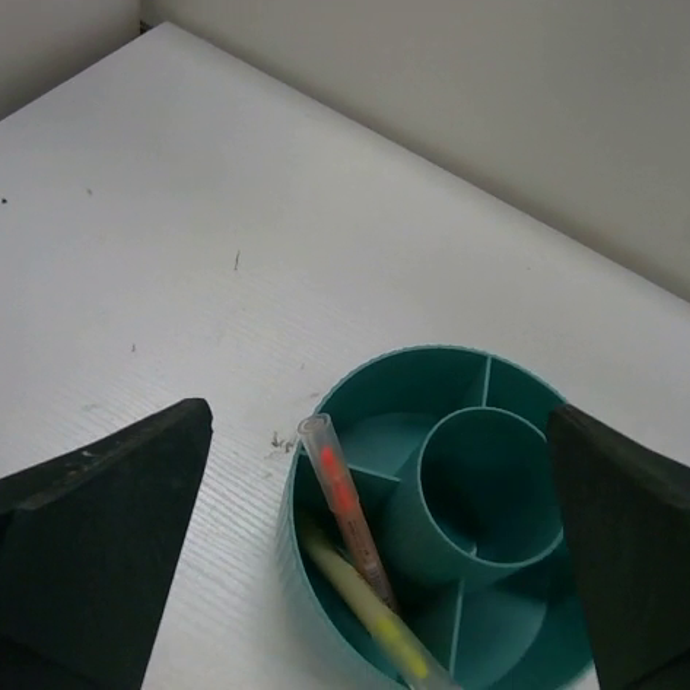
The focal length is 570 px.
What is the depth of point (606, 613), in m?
0.108
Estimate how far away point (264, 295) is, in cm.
37.1
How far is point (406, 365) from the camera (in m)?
0.270
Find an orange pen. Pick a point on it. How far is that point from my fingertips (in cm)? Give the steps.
Where the fingertips would meet: pixel (376, 414), depth ≈ 14.9 cm
Orange pen: pixel (317, 431), depth ≈ 21.5 cm
Ahead = object depth - fingertip depth = 21.5 - 14.9 = 6.6 cm
Right of the fingertips ≈ -2.5 cm
Down from the fingertips ≈ 1.4 cm
Total distance = √(ahead² + right² + down²) = √(6.6² + (-2.5)² + 1.4²) = 7.2 cm
